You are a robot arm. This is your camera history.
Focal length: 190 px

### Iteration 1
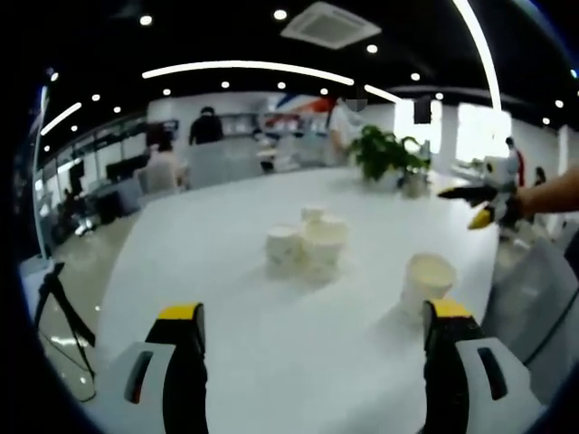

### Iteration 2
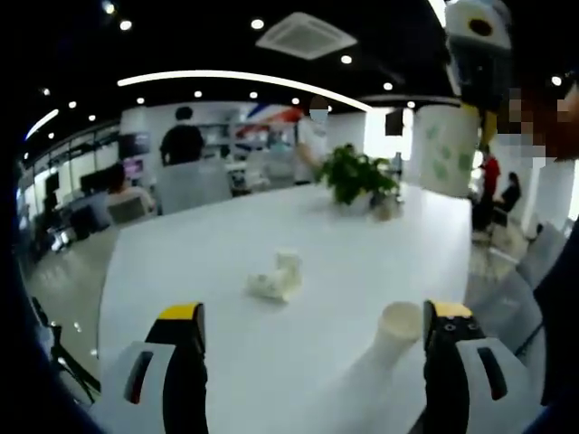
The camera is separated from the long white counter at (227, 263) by 507 millimeters.
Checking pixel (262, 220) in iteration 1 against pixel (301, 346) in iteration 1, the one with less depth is pixel (301, 346) in iteration 1.
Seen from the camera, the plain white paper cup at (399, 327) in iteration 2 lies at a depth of 214 millimeters.
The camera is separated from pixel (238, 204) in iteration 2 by 1001 millimeters.
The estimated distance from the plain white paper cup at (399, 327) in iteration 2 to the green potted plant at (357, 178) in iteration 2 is 671 millimeters.
